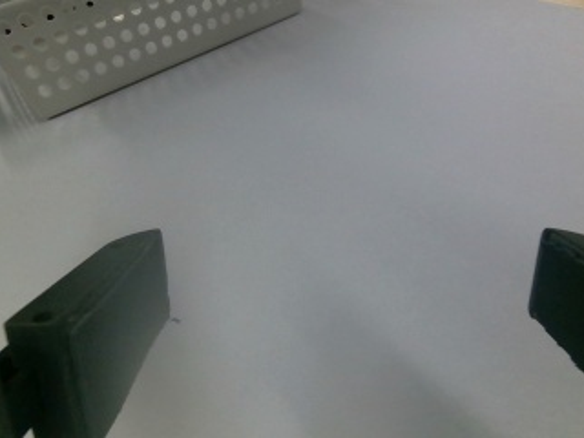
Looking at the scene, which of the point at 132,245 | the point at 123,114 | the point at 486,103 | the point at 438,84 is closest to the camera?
the point at 132,245

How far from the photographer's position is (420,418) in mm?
133

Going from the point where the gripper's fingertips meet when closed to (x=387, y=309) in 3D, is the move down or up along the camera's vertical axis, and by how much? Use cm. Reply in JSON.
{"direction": "down", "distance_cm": 2.9}

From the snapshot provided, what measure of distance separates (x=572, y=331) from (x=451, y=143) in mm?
170

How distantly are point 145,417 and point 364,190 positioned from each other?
0.472 ft

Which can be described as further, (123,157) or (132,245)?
(123,157)

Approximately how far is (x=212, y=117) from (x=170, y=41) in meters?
0.107

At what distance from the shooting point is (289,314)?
0.169 meters

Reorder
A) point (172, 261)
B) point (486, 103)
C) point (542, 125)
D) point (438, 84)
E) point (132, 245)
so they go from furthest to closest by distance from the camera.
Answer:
point (438, 84) → point (486, 103) → point (542, 125) → point (172, 261) → point (132, 245)

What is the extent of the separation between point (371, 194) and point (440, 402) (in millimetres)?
108

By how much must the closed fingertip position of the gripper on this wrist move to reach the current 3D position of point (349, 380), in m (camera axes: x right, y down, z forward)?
(0.007, 0.052, 0.034)

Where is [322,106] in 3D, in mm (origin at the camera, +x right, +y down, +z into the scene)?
(21, -79, 277)

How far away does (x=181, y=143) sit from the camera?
0.899 ft

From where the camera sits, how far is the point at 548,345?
0.461 feet

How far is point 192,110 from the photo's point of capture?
301 mm

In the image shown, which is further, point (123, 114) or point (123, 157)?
point (123, 114)

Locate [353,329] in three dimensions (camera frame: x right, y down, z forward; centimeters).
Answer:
(2.5, 4.5, 16.0)

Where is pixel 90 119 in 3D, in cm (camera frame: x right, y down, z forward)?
(-15.8, -7.8, 31.8)

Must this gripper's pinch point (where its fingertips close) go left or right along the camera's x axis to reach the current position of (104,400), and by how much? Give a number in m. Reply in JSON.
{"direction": "left", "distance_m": 0.045}

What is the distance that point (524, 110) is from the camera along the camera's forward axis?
0.778 feet

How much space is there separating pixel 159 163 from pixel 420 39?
0.232 meters

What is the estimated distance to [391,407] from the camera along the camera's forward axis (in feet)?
0.449

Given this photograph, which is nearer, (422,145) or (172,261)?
(172,261)

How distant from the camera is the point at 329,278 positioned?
0.179m

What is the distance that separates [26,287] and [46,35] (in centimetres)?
19.3

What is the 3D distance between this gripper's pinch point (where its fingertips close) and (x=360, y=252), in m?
0.076

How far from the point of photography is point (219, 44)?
1.218 feet
